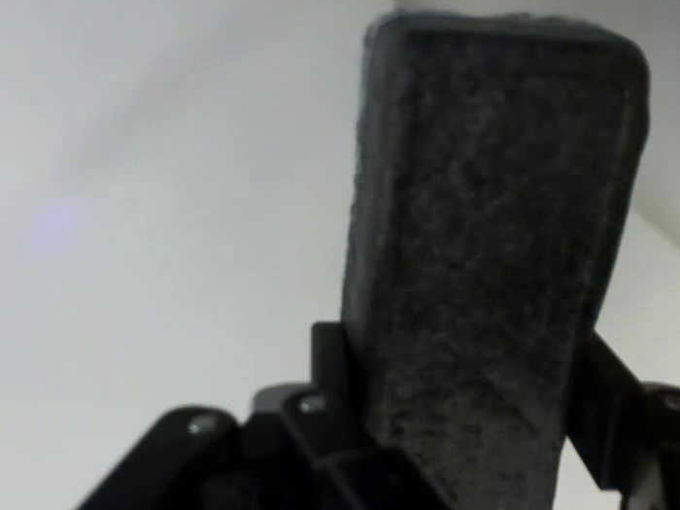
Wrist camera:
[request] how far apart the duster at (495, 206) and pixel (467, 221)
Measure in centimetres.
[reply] 0.6 centimetres
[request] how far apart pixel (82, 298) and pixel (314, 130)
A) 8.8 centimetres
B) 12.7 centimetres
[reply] B
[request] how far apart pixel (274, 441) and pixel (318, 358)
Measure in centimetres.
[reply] 2.6 centimetres
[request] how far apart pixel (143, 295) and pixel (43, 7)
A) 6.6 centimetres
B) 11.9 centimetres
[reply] B
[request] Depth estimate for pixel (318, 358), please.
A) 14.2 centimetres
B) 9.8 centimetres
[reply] A
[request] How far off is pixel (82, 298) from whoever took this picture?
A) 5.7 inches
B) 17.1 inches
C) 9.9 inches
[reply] C
